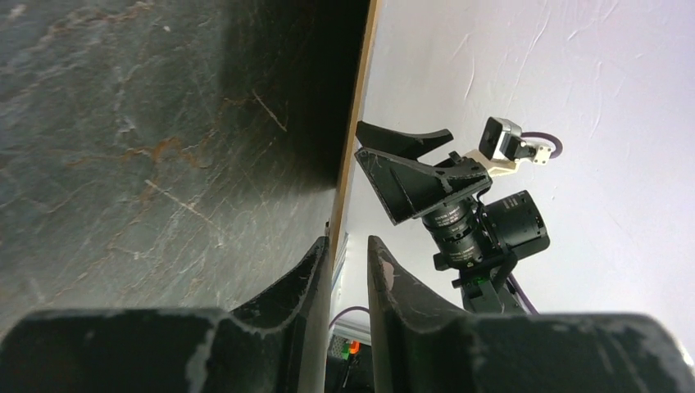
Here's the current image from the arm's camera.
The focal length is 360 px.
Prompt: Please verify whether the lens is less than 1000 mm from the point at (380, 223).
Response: Yes.

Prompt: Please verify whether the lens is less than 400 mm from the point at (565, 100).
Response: No.

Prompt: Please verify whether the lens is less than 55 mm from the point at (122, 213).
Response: No.

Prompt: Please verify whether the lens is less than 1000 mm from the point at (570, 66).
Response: Yes.

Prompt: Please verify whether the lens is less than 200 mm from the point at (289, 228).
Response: No.

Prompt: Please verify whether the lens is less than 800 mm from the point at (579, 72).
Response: Yes.

